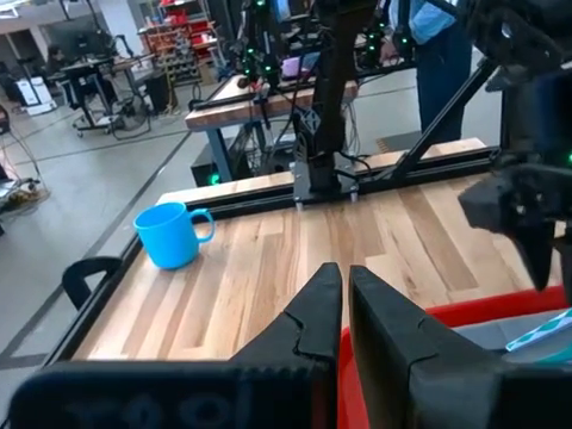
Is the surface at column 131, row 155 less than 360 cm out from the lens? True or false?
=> false
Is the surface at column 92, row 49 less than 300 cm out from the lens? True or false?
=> false
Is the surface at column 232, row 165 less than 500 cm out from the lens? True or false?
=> true
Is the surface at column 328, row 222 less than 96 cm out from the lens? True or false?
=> true
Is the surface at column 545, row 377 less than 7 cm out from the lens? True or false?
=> true
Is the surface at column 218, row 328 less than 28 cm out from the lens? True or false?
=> false
